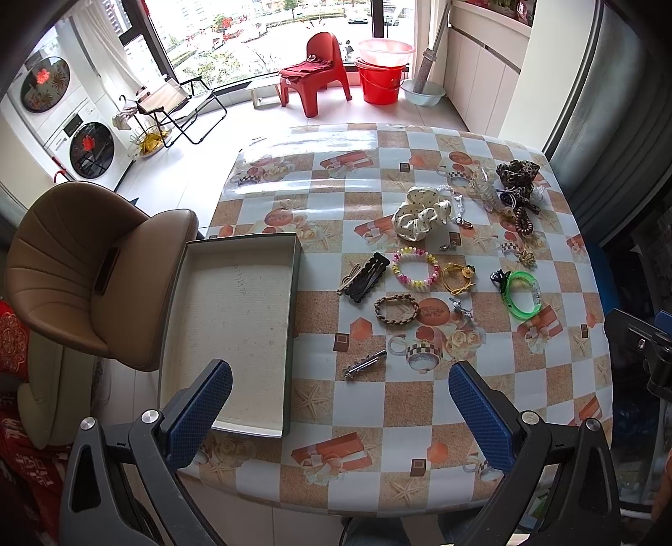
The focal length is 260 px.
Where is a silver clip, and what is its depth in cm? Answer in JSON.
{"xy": [358, 366], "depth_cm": 32.4}
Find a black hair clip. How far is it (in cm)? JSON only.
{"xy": [367, 277], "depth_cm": 37.3}
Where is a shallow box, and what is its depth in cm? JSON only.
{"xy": [234, 292], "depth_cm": 38.5}
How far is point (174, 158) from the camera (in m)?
1.499
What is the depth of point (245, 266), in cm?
40.0
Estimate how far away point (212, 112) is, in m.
1.700
